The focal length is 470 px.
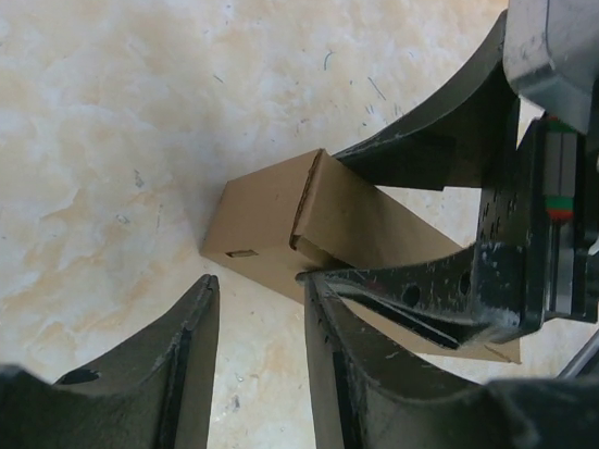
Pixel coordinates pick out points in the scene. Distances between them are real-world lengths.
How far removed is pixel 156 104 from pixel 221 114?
0.146 ft

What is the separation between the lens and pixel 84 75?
0.829ft

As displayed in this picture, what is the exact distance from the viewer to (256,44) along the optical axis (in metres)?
0.331

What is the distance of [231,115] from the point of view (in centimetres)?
30.9

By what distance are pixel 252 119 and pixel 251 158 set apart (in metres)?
0.028

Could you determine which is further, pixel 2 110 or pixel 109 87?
pixel 109 87

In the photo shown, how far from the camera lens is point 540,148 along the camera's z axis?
14.6 centimetres

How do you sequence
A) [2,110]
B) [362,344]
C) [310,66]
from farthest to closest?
1. [310,66]
2. [2,110]
3. [362,344]

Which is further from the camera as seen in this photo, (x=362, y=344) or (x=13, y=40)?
(x=13, y=40)

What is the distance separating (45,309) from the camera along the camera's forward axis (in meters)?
0.224

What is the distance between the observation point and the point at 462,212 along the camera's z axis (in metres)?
0.448

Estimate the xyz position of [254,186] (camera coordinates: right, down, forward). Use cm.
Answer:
(-2.5, -2.1, 25.7)

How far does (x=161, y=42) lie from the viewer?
0.285 metres

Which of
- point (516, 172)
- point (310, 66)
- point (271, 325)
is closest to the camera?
point (516, 172)

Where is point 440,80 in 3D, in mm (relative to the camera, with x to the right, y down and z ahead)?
(133, -137, 459)

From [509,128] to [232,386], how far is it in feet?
0.668

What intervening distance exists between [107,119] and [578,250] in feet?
0.760

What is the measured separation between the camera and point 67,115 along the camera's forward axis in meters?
0.244

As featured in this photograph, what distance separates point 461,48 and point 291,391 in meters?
0.382

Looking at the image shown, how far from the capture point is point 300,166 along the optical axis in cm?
22.5

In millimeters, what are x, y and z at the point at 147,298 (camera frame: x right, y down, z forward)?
(-85, 41, 256)

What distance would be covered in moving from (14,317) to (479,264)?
20.7 centimetres
